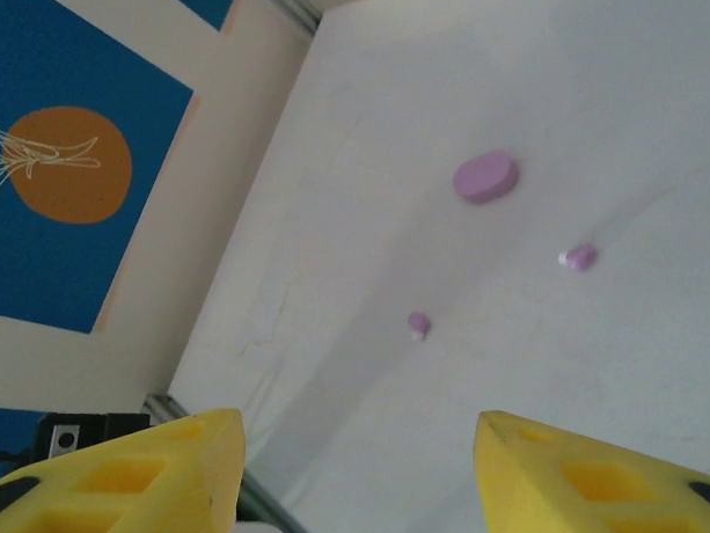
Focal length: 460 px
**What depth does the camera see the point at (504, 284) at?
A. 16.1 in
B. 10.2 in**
A

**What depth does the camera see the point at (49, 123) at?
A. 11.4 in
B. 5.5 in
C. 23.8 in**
C

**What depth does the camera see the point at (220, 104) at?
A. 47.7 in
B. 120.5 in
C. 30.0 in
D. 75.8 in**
C

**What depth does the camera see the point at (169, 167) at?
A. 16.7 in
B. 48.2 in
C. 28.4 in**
C

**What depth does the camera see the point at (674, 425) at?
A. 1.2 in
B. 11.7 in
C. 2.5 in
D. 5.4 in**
B

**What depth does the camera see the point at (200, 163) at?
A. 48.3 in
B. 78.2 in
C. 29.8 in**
C

